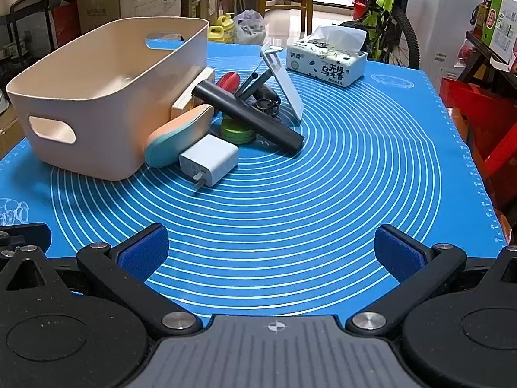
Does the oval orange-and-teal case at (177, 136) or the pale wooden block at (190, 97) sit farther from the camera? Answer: The pale wooden block is the farther one.
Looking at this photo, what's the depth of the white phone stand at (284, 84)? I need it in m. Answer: 0.458 m.
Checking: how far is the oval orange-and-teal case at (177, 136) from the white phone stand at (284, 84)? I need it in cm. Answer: It's about 18.1 cm.
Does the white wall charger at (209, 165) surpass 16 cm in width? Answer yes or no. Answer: No
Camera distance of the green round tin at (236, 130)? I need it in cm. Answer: Around 41.8 cm.
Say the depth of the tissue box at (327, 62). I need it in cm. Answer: Estimated at 57.2 cm.
